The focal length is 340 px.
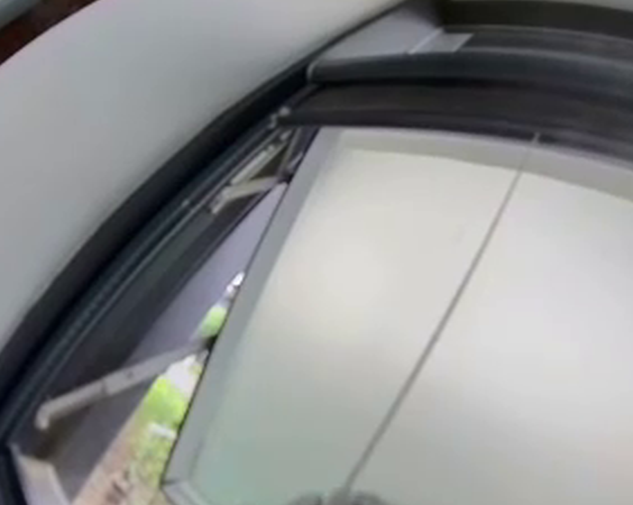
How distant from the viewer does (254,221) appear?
63.2 centimetres

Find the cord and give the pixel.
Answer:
(396,405)

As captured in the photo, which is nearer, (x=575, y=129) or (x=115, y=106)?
(x=575, y=129)

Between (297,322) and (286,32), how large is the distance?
0.554 metres

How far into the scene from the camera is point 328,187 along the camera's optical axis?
2.084 feet

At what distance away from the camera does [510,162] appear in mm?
478

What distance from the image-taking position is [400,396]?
1.339ft

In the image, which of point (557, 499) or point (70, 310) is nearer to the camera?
point (557, 499)

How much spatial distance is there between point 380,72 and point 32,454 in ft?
2.540

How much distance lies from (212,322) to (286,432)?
0.787ft

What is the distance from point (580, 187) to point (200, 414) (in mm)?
710

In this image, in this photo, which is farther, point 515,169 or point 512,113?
point 515,169

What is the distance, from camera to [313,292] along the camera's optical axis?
1.811ft

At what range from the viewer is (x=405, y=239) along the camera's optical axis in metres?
0.511

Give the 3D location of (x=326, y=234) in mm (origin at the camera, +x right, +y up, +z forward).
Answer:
(17, 32, 590)

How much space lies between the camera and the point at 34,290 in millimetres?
395

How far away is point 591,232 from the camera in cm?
37.8

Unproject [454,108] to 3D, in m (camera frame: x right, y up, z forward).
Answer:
(0.190, 0.210, 0.461)
